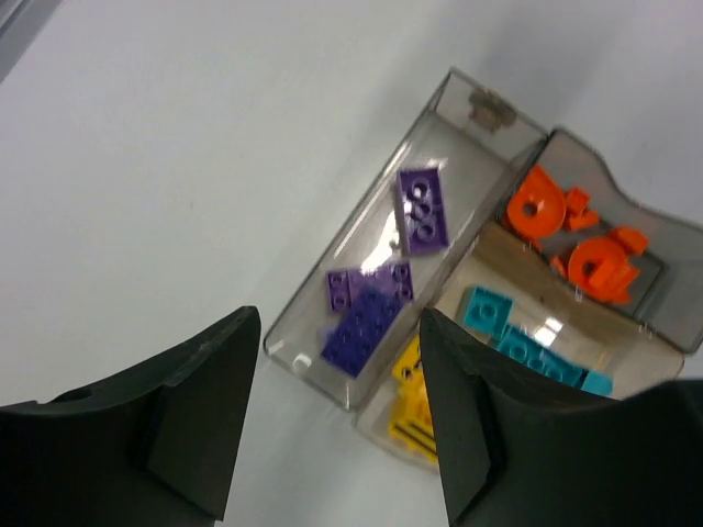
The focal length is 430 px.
Please tell me the depth of the point at (519, 352) as seen from the camera. Measure in cm. No need to be exact. Digits only.
32
Could you figure out which of the point at (509, 41) and the point at (159, 412) is farther away?
point at (509, 41)
Looking at this photo, what's the depth of the point at (413, 419) (cm)? No need to be exact. Digits only.
29
Guess how far the point at (386, 124) is from the lens. Measure in cm. No need to be exact. Digits only.
35
Depth to the point at (414, 195), please. Measure in cm. No need to be exact. Digits only.
32
The point at (232, 91) — depth (cm)? No need to be exact. Digits only.
34
